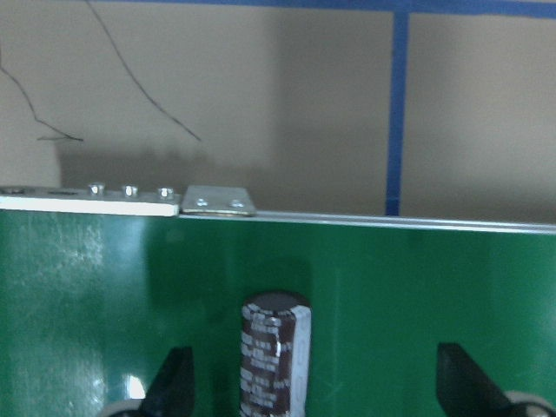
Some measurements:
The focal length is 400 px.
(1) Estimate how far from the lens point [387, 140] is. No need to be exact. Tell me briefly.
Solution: About 25 centimeters from the camera.
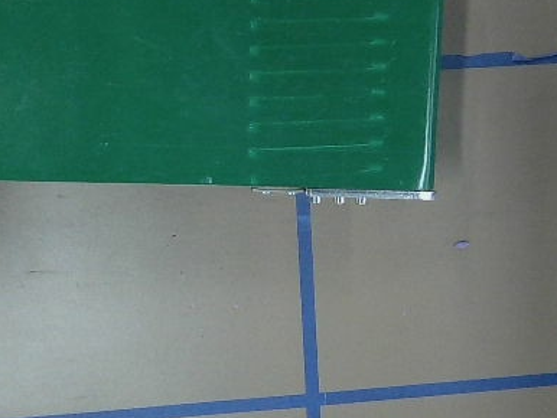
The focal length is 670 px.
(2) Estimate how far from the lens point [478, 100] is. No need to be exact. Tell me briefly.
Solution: About 47 centimeters from the camera.
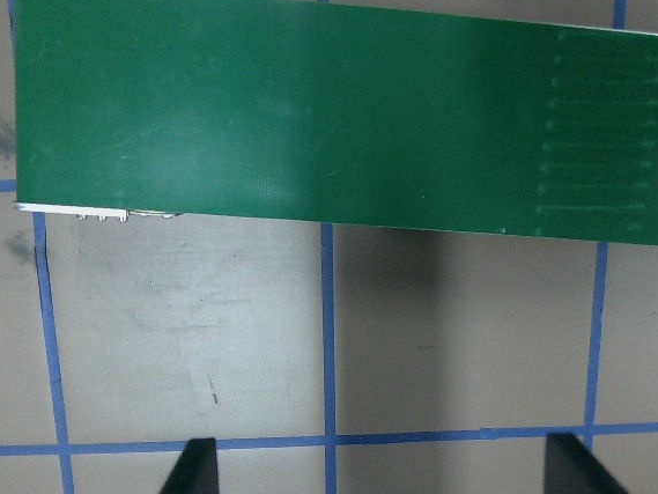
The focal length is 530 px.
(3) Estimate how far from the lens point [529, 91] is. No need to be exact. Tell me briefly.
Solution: About 38 centimeters from the camera.
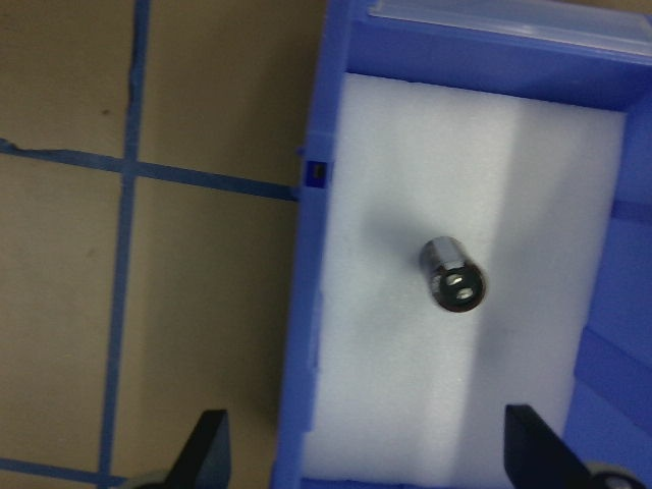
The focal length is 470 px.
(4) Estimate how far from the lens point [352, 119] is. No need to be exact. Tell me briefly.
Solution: About 30 centimeters from the camera.
